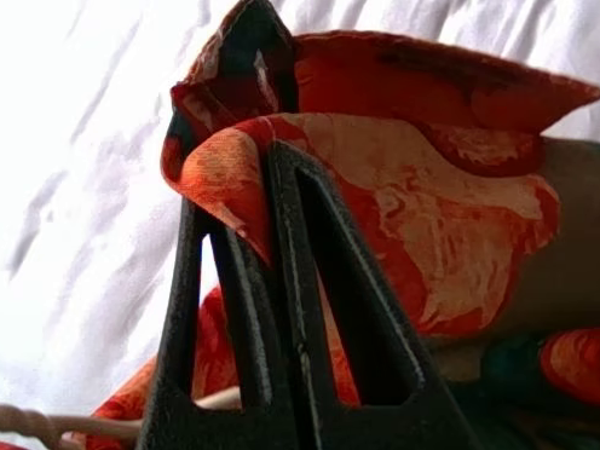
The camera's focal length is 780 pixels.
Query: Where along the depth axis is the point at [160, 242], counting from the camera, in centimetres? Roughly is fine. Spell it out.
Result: Fifty-nine centimetres.
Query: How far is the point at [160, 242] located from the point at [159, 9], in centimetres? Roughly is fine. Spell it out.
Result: Twenty centimetres.
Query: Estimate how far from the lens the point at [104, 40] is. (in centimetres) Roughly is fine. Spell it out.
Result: Sixty-six centimetres.
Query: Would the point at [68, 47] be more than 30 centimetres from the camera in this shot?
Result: Yep.
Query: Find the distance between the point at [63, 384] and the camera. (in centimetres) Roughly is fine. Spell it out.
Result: Sixty centimetres.
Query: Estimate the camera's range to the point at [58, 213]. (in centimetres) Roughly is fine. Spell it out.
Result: Sixty-three centimetres.
